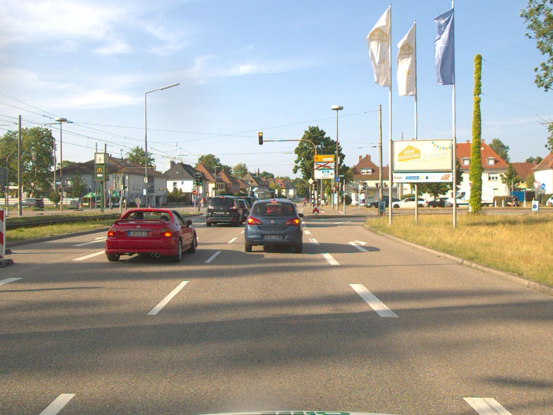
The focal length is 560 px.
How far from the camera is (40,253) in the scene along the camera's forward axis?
15145 millimetres

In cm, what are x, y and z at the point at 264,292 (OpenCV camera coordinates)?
(-19, 135, 925)

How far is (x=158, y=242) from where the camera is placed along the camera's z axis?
12.2 meters

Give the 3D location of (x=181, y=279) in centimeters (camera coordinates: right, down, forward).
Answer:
(-179, 131, 1054)

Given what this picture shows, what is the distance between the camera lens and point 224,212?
30.1m

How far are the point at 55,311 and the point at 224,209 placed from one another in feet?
74.3

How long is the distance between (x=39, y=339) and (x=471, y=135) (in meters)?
41.8

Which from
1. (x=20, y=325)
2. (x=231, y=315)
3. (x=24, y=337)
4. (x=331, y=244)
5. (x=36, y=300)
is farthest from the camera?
(x=331, y=244)

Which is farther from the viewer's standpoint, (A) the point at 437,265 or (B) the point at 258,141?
(B) the point at 258,141

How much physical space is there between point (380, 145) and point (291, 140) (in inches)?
336

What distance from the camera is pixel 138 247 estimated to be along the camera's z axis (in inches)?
484

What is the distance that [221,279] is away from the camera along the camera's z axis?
35.3 ft

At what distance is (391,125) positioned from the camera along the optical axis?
96.0 ft

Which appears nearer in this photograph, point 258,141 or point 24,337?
point 24,337

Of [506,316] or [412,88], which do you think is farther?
[412,88]

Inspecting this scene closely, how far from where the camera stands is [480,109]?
43.1m

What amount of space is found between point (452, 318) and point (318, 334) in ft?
7.23

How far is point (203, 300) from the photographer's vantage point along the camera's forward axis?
28.1 feet

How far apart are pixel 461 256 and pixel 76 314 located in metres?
10.7

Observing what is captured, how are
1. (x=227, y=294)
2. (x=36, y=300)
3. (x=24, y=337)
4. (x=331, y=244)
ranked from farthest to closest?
(x=331, y=244), (x=227, y=294), (x=36, y=300), (x=24, y=337)

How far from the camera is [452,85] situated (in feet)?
94.1

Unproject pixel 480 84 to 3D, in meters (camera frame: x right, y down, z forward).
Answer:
(15.76, -9.05, 43.10)

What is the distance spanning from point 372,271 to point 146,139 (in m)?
29.1
